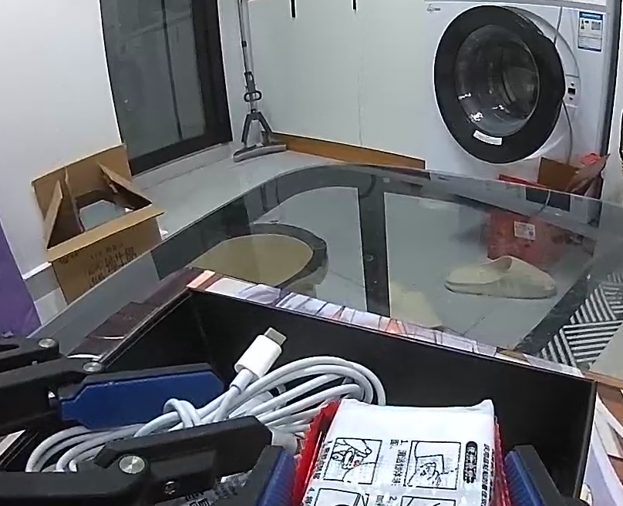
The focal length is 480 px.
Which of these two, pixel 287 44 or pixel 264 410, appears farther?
pixel 287 44

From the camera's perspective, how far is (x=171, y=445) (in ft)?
0.388

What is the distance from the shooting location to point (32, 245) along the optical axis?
1.358m

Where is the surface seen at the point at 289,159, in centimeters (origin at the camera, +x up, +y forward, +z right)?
(45.9, 229.9, -11.6)

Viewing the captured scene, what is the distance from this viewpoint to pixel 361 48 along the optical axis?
178.2 cm

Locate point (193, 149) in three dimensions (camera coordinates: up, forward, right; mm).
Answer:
(551, 2378, -623)

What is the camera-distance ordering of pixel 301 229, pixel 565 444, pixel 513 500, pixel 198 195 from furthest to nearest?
pixel 198 195 > pixel 301 229 > pixel 565 444 > pixel 513 500

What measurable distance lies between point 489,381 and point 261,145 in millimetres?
2417

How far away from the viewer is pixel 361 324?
170 mm

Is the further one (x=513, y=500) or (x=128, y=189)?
(x=128, y=189)

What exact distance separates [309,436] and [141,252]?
1.285m

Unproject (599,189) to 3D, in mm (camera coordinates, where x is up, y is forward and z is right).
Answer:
(216, 1178, 811)

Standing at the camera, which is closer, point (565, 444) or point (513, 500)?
point (513, 500)

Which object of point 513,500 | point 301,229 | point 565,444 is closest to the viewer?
point 513,500

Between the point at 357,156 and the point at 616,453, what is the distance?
1950 mm

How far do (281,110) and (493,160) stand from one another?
4.300ft

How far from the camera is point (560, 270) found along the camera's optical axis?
1.108 feet

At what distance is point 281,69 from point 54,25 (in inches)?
47.73

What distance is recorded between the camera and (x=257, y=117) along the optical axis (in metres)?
2.392

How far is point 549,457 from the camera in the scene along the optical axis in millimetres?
141

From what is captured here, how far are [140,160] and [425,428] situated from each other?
2350 millimetres

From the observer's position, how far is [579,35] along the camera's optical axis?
1027mm

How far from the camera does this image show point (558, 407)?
0.133 metres
